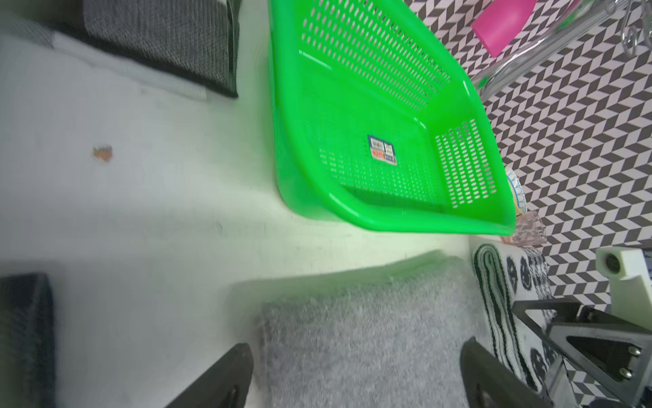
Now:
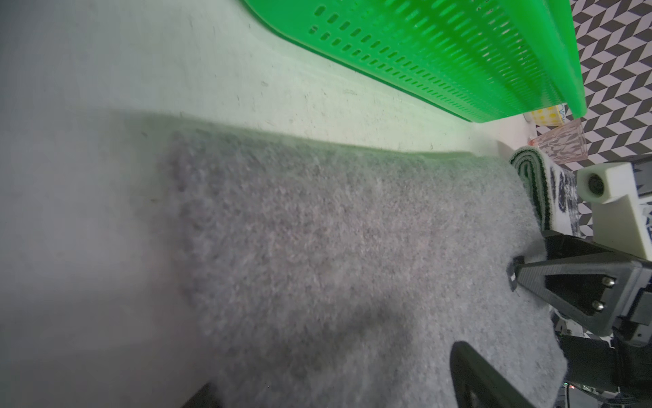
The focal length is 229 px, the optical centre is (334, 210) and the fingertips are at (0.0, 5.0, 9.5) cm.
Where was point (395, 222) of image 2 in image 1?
[370, 332]
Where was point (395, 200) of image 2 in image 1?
[370, 318]
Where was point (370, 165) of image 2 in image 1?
[356, 298]
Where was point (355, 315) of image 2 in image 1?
[340, 394]
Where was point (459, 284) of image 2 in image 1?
[418, 367]
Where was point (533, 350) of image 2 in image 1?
out of view
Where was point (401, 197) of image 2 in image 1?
[374, 315]
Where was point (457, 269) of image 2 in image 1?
[416, 357]
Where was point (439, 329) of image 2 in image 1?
[401, 402]
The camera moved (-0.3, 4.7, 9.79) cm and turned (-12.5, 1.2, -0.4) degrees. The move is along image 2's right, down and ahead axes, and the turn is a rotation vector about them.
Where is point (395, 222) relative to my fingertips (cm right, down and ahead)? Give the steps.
In image 1: (370, 332)
Lens distortion: small, but non-square pixels can throw off triangulation
Depth ≈ 11.7 cm
Right of the camera = (x - centre x) * depth / focal length = (395 - 334) * 11.7 / 229 = 3.1 cm
Down from the camera = (y - centre y) * depth / focal length = (222 - 210) * 11.7 / 229 = 0.6 cm
Offset = (right, down, depth) - fingertips = (3.1, 0.6, 11.7) - (0.0, 5.0, 9.5) = (3.1, -4.4, 2.2) cm
Between the fingers? no
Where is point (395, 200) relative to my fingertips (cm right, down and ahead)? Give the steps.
In image 1: (370, 318)
Lens distortion: small, but non-square pixels can throw off triangulation
Depth ≈ 11.9 cm
Right of the camera = (x - centre x) * depth / focal length = (395 - 334) * 11.9 / 229 = 3.2 cm
Down from the camera = (y - centre y) * depth / focal length = (200 - 210) * 11.9 / 229 = -0.5 cm
Offset = (right, down, depth) - fingertips = (3.2, -0.5, 11.9) - (0.0, 5.0, 9.5) = (3.2, -5.5, 2.4) cm
Between the fingers? no
